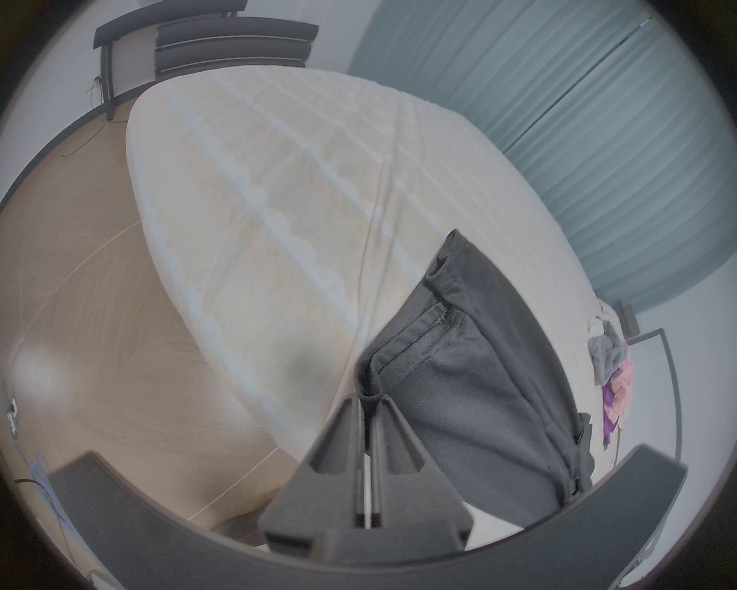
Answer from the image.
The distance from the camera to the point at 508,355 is 0.17 m.
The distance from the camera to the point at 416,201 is 0.21 m.
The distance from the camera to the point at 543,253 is 0.39 m.
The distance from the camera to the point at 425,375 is 0.13 m.
